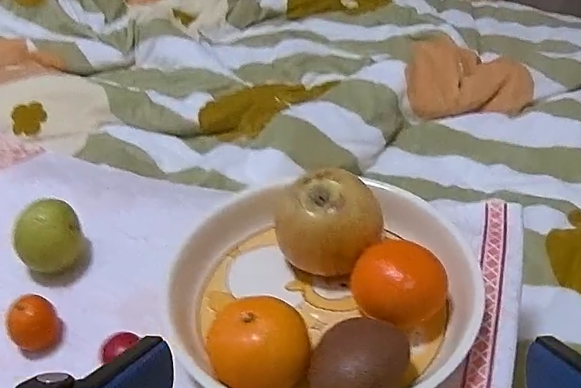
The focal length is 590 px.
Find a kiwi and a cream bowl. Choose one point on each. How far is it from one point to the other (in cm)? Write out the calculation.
Kiwi: at (360, 361), depth ≈ 29.6 cm
Cream bowl: at (248, 213), depth ≈ 41.5 cm
Difference across the image ≈ 10.8 cm
Depth difference = 41.5 − 29.6 = 11.9 cm
Total distance = √(difference across the image² + depth difference²) = √(10.8² + 11.9²) = 16.1 cm
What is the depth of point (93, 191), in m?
0.47
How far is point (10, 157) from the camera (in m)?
0.53
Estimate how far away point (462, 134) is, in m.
0.86
